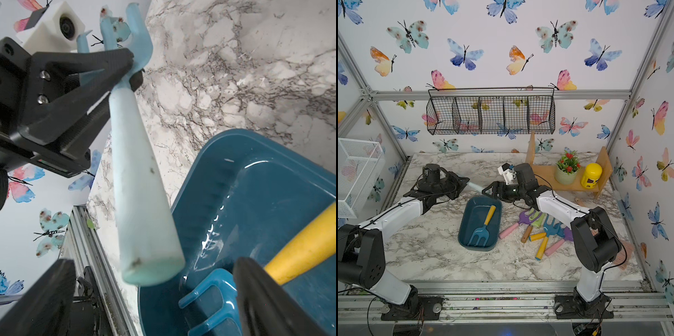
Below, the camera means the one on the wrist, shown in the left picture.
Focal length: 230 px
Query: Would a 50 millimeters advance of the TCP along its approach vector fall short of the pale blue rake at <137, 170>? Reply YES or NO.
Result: NO.
